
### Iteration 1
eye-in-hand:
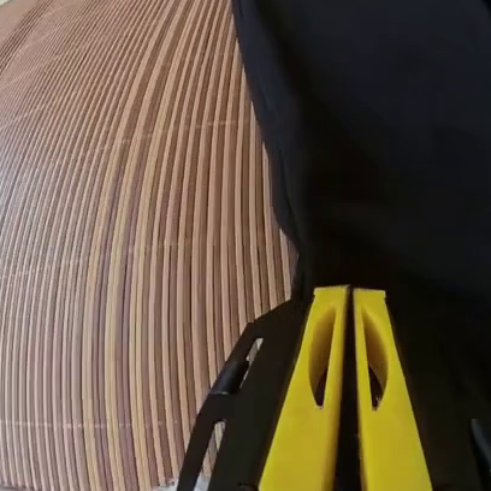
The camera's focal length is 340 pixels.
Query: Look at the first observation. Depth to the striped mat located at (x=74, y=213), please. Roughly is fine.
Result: It's 0.28 m away.

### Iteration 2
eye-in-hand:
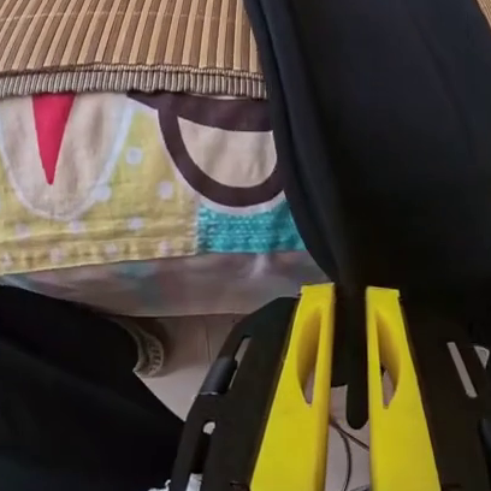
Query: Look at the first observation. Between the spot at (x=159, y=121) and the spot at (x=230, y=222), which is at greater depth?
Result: That would be the spot at (x=159, y=121).
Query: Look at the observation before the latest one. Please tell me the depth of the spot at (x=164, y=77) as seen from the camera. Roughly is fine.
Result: The camera is 0.33 m from the spot at (x=164, y=77).
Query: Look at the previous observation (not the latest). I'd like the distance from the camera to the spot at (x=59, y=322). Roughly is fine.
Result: It's about 0.24 m away.
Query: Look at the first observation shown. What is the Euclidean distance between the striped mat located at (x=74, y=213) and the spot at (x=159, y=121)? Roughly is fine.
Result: 0.11 m
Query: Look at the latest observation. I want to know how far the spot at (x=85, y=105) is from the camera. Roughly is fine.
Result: Looks like 0.17 m.
